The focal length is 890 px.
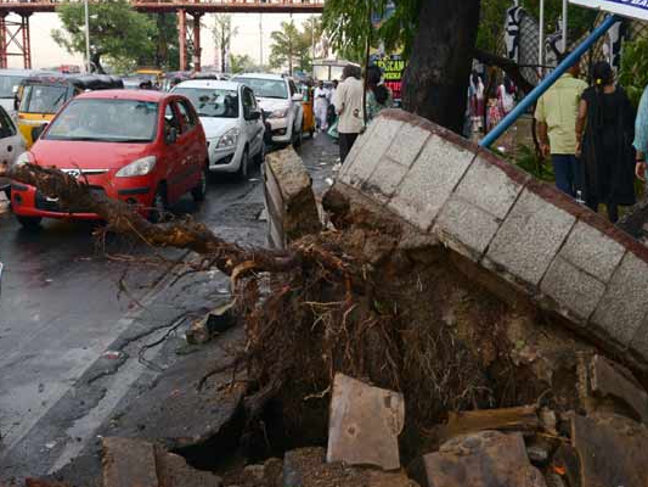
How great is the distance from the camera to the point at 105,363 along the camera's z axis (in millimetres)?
6299

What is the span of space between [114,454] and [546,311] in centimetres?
195

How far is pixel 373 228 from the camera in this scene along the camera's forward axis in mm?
4093

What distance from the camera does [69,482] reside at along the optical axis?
13.3ft

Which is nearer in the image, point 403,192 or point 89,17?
point 403,192

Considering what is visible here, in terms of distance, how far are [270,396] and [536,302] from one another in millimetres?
1351

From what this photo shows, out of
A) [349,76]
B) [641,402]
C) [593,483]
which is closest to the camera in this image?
[593,483]

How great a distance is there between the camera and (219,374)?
5.07 metres

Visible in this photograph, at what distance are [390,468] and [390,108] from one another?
1915 millimetres

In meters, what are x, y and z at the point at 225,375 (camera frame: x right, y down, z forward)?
(-0.54, 0.73, 4.96)

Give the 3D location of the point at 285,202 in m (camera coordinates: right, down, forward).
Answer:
(-0.19, -0.20, 4.41)

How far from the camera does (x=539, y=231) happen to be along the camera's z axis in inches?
151

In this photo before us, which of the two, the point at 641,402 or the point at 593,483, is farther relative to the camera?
the point at 641,402

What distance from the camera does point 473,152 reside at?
13.1 feet

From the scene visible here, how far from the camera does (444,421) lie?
13.0 ft

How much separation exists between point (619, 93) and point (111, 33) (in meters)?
50.9

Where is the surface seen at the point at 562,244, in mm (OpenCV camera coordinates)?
(1036, 3, 3838)

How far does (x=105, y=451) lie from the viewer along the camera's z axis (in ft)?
12.7

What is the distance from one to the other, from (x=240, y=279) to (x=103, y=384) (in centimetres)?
222

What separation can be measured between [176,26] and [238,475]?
2836 inches

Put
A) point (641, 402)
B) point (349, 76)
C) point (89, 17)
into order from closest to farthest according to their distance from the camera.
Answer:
1. point (641, 402)
2. point (349, 76)
3. point (89, 17)

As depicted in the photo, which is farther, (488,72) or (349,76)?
(488,72)

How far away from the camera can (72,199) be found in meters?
3.82
